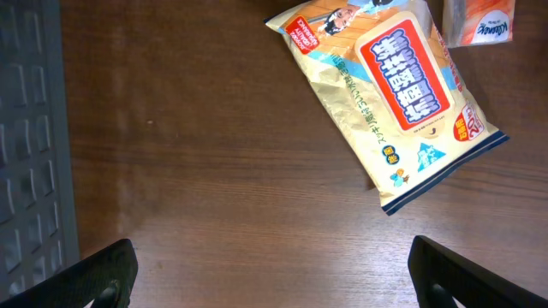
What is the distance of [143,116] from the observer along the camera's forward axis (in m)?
0.266

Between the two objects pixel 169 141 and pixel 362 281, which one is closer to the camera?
pixel 169 141

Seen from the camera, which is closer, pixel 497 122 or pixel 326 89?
pixel 326 89

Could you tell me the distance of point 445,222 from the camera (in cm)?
31.3

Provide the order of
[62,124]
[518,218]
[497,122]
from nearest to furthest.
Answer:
1. [62,124]
2. [497,122]
3. [518,218]

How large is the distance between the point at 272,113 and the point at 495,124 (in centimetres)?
23.4

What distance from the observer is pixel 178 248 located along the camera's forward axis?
301 mm

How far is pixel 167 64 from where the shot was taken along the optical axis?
25.7 cm

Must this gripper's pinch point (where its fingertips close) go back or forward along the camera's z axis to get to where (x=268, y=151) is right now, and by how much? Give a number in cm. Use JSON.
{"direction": "forward", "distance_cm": 18.6}

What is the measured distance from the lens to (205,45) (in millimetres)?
255

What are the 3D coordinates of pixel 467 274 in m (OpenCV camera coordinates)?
(0.050, 0.031, 0.071)

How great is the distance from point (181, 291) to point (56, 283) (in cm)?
28.5

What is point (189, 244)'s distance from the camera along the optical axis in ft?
0.986

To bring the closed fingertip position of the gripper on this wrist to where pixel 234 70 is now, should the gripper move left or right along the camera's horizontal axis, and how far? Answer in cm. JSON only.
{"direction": "left", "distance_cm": 3.8}

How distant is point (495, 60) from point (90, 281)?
35.8 cm

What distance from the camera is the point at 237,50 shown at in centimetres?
25.8

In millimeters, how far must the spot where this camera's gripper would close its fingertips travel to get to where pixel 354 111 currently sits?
191

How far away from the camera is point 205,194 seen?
0.288m

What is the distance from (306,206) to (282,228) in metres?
0.036

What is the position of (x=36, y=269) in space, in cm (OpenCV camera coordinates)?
(-19.9, 9.5, 22.9)

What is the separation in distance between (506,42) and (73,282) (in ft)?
1.216

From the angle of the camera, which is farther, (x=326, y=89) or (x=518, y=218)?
(x=518, y=218)

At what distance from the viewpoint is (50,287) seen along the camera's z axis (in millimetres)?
63

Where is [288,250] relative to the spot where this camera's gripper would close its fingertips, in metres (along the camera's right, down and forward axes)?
(0.016, 0.073, 0.214)

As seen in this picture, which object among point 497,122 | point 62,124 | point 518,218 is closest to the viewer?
point 62,124

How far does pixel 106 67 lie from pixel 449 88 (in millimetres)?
305

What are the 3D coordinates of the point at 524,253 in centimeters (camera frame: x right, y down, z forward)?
(29.7, 11.8, 32.8)
